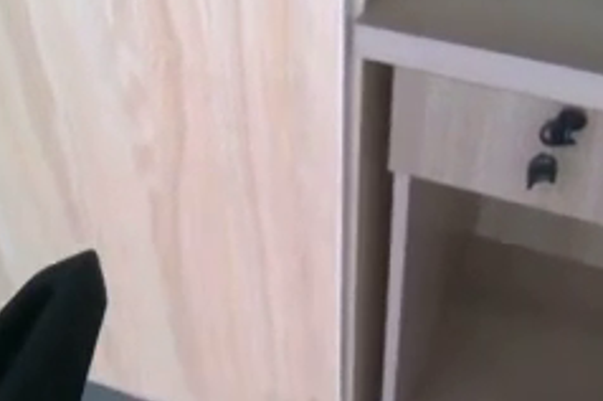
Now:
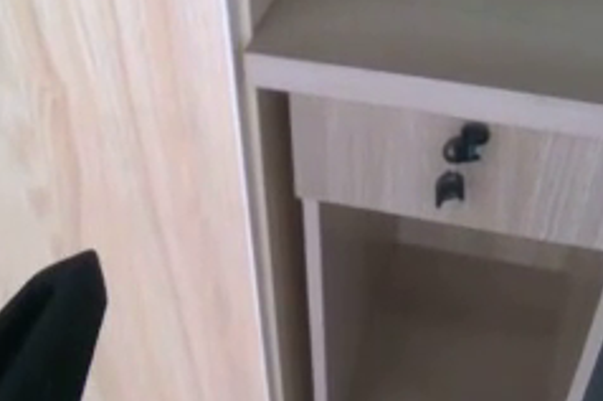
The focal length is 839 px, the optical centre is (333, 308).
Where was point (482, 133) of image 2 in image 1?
[580, 118]
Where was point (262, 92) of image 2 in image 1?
[368, 63]
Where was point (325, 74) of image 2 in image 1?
[431, 50]
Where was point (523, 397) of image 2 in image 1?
[588, 396]
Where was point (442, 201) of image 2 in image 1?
[532, 183]
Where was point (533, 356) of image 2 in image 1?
[602, 357]
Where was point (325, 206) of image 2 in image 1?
[416, 182]
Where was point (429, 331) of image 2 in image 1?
[499, 323]
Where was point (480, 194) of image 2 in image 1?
[571, 178]
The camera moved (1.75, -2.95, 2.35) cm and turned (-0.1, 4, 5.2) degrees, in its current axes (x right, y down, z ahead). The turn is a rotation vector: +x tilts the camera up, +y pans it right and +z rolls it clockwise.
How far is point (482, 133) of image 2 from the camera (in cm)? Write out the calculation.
Match in image 1: (580, 118)
Lens distortion: small
With the camera's turn undone = (580, 118) rotated by (0.1, -4, -5.2) degrees = (500, 101)
Shift in y = 101 − 133 = -32 px
Pixels from centre = 101 − 308 = -207 px
Depth = (focal length × move down − pixels from centre × move ahead) ÷ shift = (839 × (-2.95) − (-207) × 2.35) ÷ (-32) = (-2475.05 − (-486.45)) ÷ (-32) = -1988.6 ÷ (-32) = 62.1 cm
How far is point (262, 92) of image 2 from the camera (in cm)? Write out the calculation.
Match in image 1: (368, 63)
Lens distortion: small
With the camera's turn undone = (368, 63) rotated by (0.1, -4, -5.2) degrees = (287, 62)
Shift in y = 62 − 92 = -30 px
Pixels from centre = 62 − 308 = -246 px
Depth = (focal length × move down − pixels from centre × move ahead) ÷ shift = (839 × (-2.95) − (-246) × 2.35) ÷ (-30) = (-2475.05 − (-578.1)) ÷ (-30) = -1896.95 ÷ (-30) = 63.2 cm
